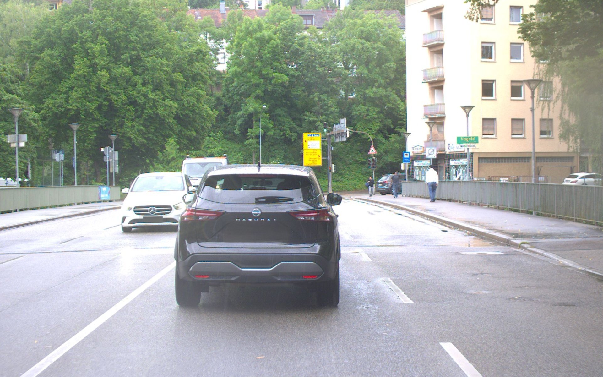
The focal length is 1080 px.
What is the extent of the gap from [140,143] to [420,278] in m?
65.7

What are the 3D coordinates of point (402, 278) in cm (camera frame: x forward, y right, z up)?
(1567, 149, -136)

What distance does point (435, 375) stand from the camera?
812 cm

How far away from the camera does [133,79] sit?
259 ft

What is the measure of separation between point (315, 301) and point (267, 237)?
32.6 inches

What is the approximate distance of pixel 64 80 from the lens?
79974 millimetres

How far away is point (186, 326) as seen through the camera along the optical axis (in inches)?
423

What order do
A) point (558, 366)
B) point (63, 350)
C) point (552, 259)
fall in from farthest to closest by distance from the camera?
point (552, 259) > point (63, 350) > point (558, 366)

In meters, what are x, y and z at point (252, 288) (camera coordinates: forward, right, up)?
(11.06, -0.49, -1.06)

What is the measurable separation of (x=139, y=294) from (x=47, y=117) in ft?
187

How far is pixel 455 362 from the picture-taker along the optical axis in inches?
340

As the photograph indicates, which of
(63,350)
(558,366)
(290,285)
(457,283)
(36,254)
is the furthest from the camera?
(36,254)

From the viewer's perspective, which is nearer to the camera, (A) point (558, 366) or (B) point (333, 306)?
(A) point (558, 366)

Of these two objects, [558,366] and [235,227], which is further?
[235,227]

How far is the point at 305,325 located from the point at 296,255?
72cm

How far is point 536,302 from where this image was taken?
12.8 meters

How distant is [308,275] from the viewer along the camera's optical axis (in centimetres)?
1100

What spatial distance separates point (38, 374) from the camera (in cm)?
814

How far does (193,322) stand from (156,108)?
68975 millimetres

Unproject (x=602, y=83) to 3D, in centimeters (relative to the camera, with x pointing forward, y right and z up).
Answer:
(2795, 787, 261)

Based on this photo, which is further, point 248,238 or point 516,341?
point 248,238

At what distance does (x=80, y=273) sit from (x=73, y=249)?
5.51 m

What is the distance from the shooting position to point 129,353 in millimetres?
9104
